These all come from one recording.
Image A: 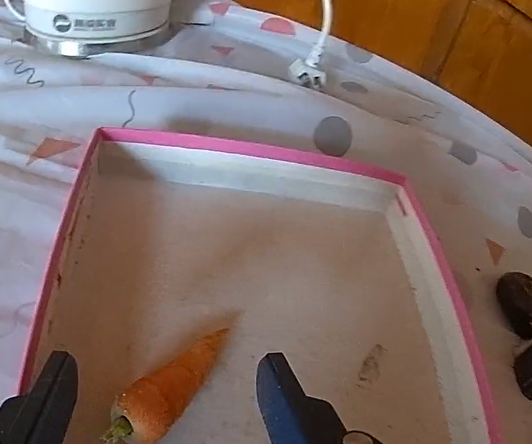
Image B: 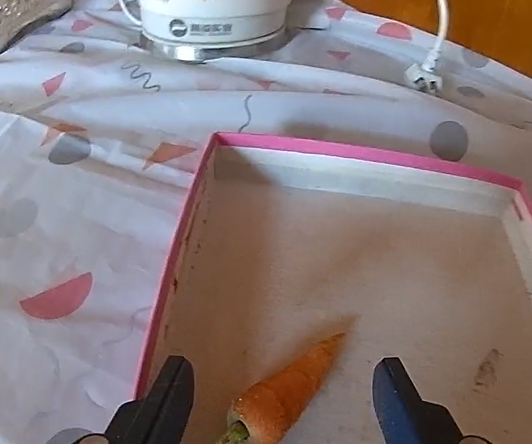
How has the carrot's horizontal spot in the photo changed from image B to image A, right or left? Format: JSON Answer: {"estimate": "left"}
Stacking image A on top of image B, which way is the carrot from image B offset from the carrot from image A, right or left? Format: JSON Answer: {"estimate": "right"}
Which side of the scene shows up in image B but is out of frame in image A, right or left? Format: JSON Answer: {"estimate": "left"}
